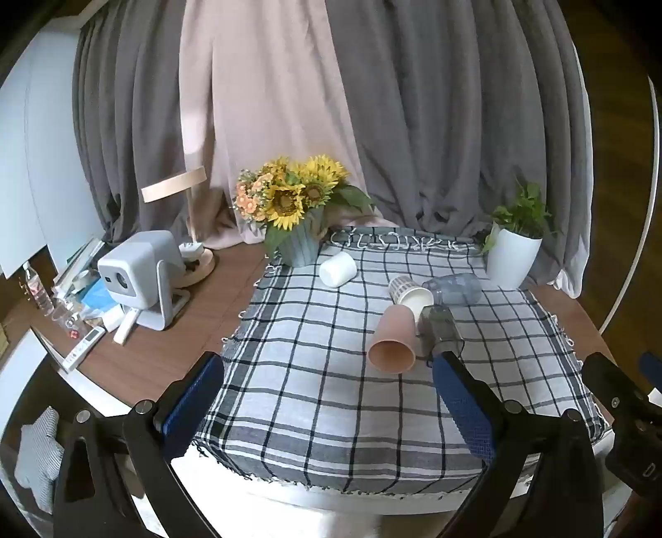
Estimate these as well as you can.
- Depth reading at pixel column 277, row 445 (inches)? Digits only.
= 11.1
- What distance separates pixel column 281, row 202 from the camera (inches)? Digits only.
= 19.5
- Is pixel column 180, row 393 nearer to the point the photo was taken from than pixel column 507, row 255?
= yes
